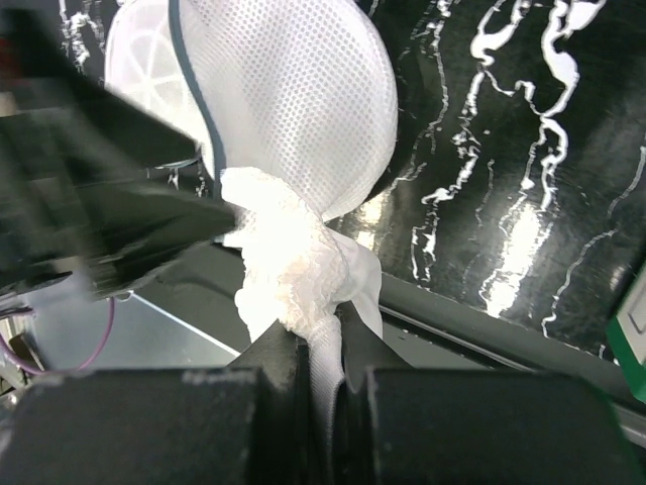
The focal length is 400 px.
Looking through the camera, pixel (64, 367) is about 0.722 m away.
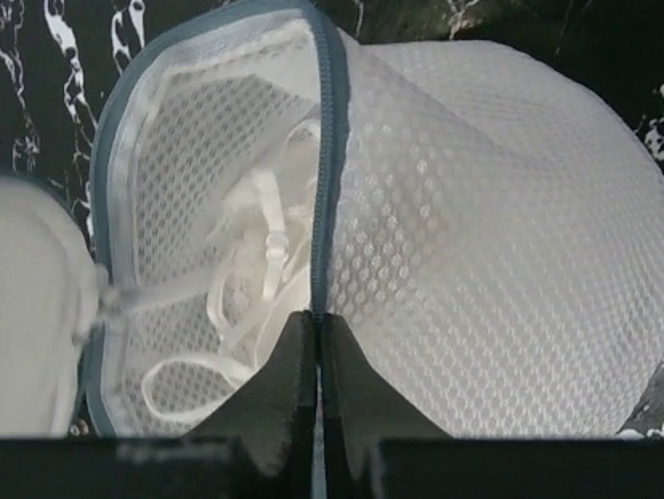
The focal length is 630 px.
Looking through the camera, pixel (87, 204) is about 0.386 m away.
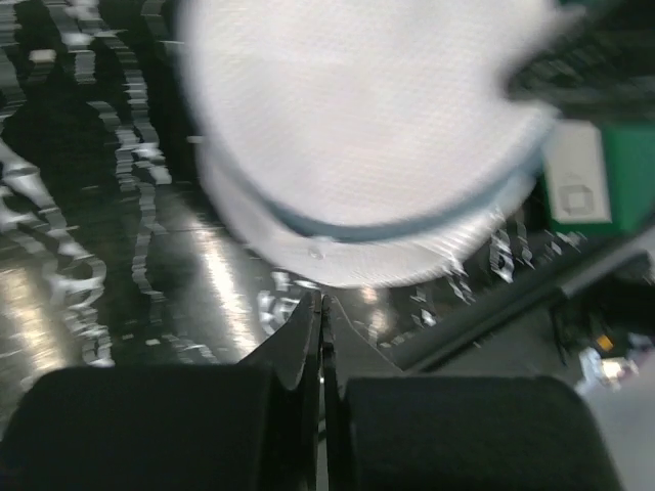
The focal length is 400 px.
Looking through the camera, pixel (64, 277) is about 0.229 m away.
